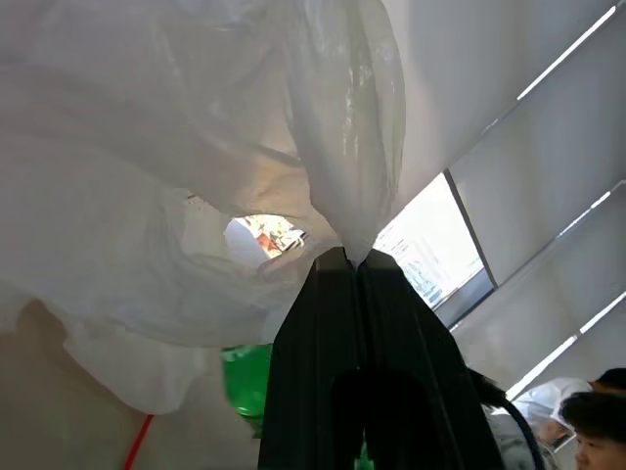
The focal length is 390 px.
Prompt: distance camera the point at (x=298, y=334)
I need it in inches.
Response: ~2.6 in

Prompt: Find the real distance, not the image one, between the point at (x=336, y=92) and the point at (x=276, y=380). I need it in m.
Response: ~0.074 m

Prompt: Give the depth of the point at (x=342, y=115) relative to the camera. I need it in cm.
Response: ~10.1 cm

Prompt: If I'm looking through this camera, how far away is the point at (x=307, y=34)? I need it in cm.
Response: ~10.5 cm

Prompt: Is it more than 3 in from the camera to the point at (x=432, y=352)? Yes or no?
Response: No

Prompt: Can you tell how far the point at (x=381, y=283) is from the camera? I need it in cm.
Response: ~7.5 cm

